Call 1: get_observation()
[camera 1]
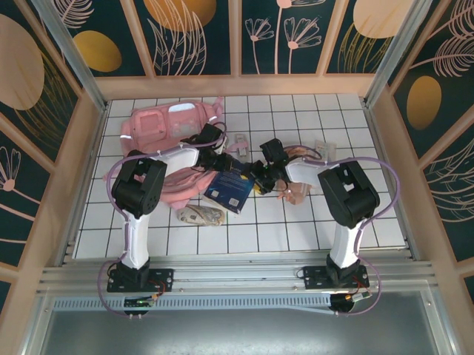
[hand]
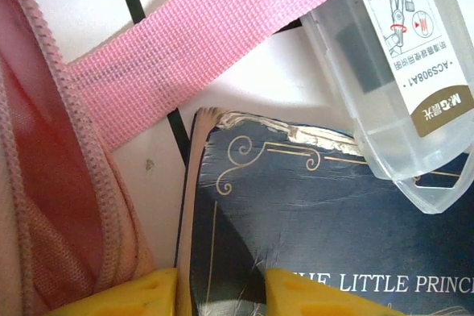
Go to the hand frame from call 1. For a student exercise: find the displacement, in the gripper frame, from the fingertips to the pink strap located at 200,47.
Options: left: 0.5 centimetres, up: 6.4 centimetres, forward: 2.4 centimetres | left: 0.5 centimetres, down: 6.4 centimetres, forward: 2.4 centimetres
left: 0.5 centimetres, up: 6.4 centimetres, forward: 2.4 centimetres
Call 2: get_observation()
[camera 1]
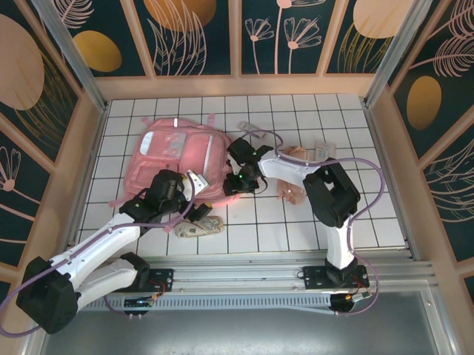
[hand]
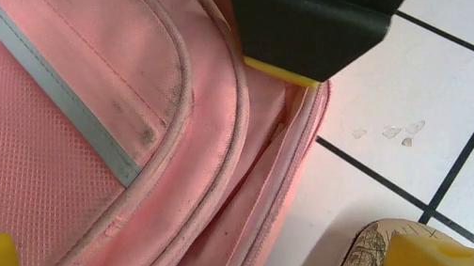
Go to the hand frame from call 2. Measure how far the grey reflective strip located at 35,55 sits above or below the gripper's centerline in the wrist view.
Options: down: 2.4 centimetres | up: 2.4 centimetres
up: 2.4 centimetres
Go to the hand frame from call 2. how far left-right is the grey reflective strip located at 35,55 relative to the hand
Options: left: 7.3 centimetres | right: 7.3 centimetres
left: 7.3 centimetres
